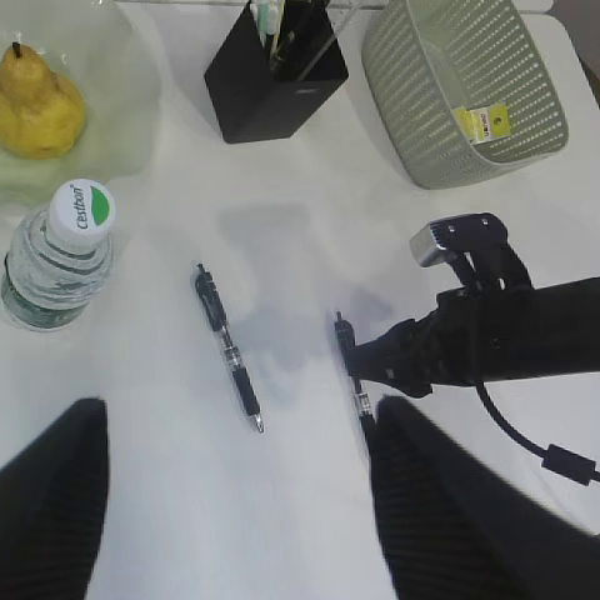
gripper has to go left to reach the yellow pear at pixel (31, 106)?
yes
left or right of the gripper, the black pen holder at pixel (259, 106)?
right
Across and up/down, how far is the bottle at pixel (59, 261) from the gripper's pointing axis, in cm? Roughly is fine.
10 to the left, 4 down
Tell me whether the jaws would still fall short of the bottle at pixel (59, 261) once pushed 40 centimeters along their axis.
no
